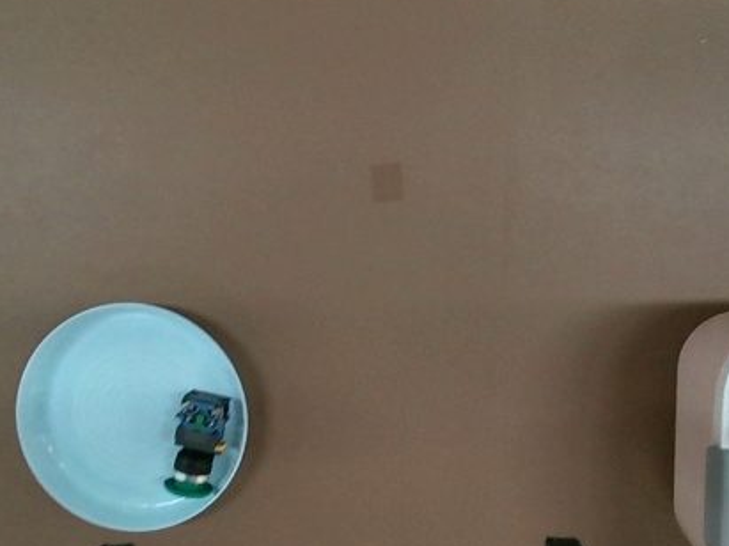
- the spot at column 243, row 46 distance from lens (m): 0.534
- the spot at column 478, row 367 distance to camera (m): 0.542
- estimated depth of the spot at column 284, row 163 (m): 0.539
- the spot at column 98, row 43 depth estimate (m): 0.541
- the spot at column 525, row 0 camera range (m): 0.519
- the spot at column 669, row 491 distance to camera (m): 0.539
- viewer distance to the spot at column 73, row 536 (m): 0.572
